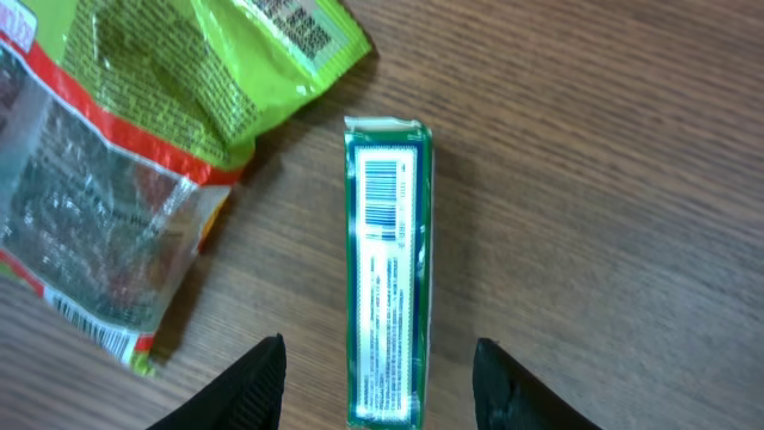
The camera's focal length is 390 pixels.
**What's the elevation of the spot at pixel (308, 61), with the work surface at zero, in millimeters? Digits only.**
16

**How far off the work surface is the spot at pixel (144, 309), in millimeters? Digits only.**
20

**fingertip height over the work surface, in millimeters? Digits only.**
54

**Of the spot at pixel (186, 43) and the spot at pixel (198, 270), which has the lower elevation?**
spot at pixel (198, 270)

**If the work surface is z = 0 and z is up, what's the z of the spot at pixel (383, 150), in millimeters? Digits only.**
37

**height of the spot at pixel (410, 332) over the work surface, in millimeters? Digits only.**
37

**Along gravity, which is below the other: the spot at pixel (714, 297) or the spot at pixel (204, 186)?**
spot at pixel (714, 297)

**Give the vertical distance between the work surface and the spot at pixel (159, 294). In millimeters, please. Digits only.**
18

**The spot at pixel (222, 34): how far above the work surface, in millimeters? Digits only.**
24

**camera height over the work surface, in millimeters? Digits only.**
142

